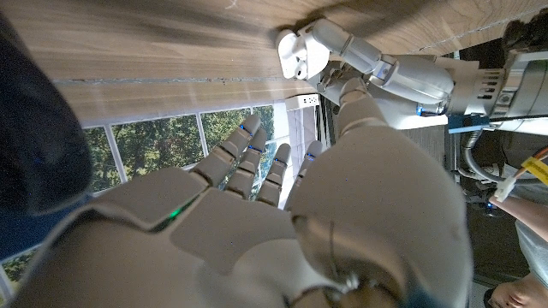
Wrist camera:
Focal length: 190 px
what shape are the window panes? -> roughly rectangular
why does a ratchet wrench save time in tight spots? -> It lets you swing the handle back without taking the socket off the fastener.
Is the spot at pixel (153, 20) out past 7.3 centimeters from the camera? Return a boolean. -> True
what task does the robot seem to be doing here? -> handling a small white object
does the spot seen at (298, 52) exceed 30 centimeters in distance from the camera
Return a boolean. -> False
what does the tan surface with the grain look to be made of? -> It looks like wood or a wood-look laminate.
